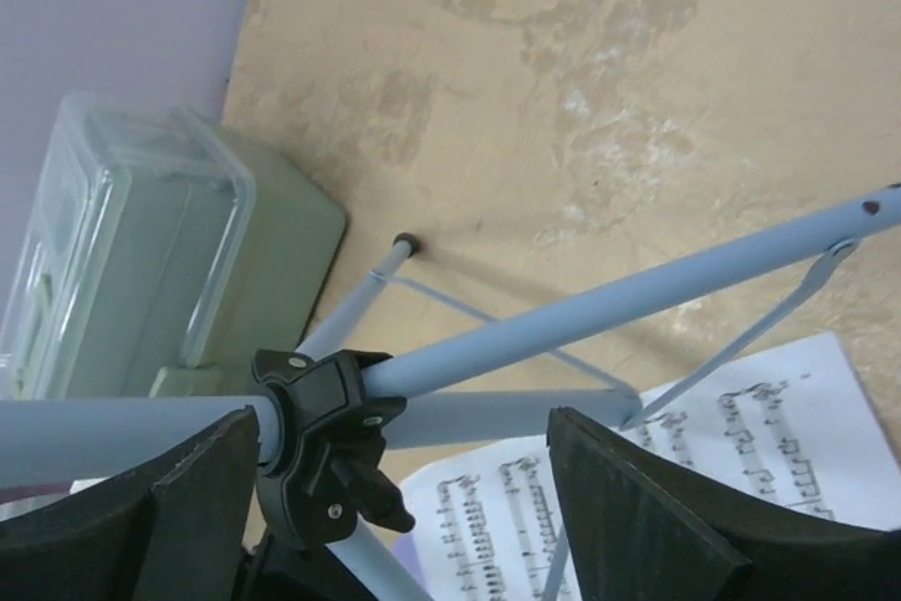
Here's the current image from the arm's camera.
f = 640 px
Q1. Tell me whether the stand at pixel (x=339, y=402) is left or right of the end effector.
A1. Left.

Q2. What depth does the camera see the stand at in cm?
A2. 17.5 cm.

